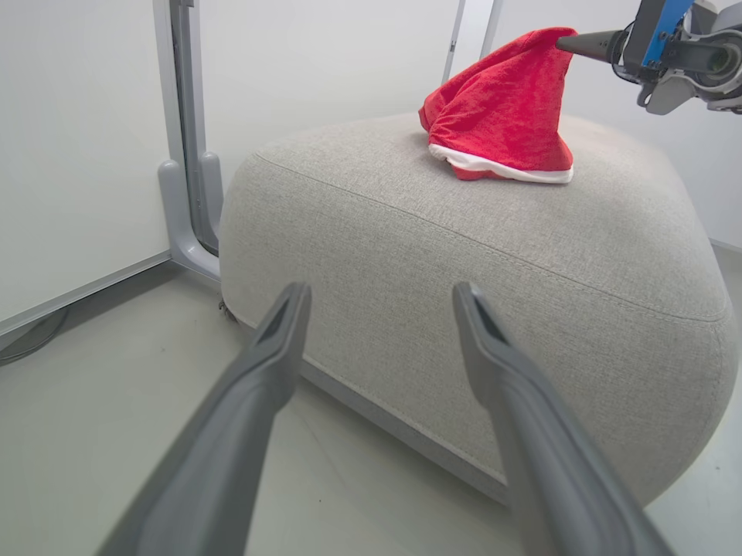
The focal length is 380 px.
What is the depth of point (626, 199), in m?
0.41
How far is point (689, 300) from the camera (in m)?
0.29
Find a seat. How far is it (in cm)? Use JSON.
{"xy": [518, 255], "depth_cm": 31.3}
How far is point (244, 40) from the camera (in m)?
0.65
